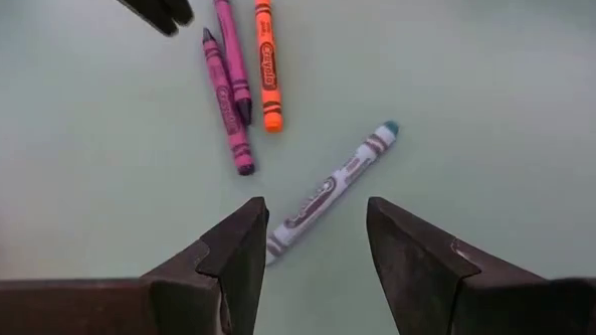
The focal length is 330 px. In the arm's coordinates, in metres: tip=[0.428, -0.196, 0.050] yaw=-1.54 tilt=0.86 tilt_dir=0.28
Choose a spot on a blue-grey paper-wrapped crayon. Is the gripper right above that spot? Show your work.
Blue-grey paper-wrapped crayon: pixel (332, 190)
Where the gripper would land: (331, 235)
Gap right in the image ≈ 0.002 m
Gap up in the image ≈ 0.019 m
Image right, in the arm's axes = (cos(yaw), sin(yaw)) = (cos(-1.54), sin(-1.54)) = (0.031, -1.000)
Image up, in the arm's axes = (-sin(yaw), cos(yaw)) = (1.000, 0.031)
Move = gap right * image right + gap up * image up = 0.002 * (0.031, -1.000) + 0.019 * (1.000, 0.031) = (0.019, -0.001) m
Goal = tip + move = (0.428, -0.196) + (0.019, -0.001) = (0.447, -0.197) m
Length of the move = sqrt(0.019^2 + (-0.001)^2) = 0.019 m
Lined up (within 0.02 m)? 0.019 < 0.02, so yes
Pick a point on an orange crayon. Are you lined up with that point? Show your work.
Orange crayon: pixel (266, 62)
Where the gripper would land: (331, 235)
Gap right in the image ≈ -0.023 m
Gap up in the image ≈ 0.082 m
Image right, in the arm's axes = (cos(yaw), sin(yaw)) = (cos(-1.54), sin(-1.54)) = (0.031, -1.000)
Image up, in the arm's axes = (-sin(yaw), cos(yaw)) = (1.000, 0.031)
Move = gap right * image right + gap up * image up = -0.023 * (0.031, -1.000) + 0.082 * (1.000, 0.031) = (0.081, 0.026) m
Goal = tip + move = (0.428, -0.196) + (0.081, 0.026) = (0.509, -0.170) m
Length of the move = sqrt(0.081^2 + 0.026^2) = 0.085 m
Lined up (within 0.02 m)? 0.085 >= 0.02, so no
